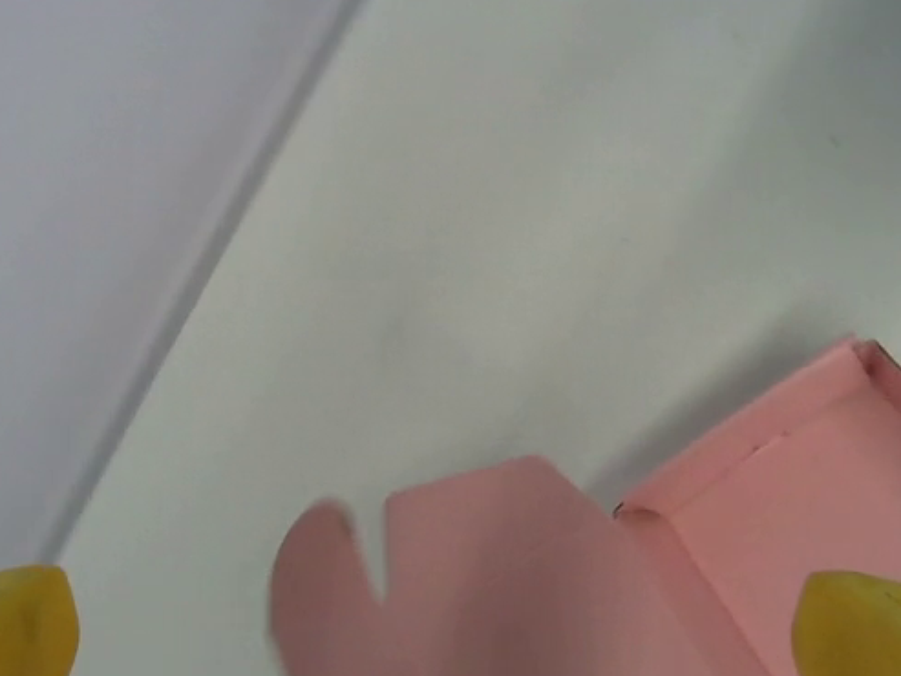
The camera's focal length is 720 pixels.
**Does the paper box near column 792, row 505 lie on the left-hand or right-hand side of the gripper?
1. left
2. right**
2.

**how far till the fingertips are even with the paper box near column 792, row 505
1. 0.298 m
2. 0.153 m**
2.

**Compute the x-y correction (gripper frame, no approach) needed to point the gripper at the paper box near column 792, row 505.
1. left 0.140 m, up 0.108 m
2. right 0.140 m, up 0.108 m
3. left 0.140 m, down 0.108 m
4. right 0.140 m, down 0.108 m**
4.

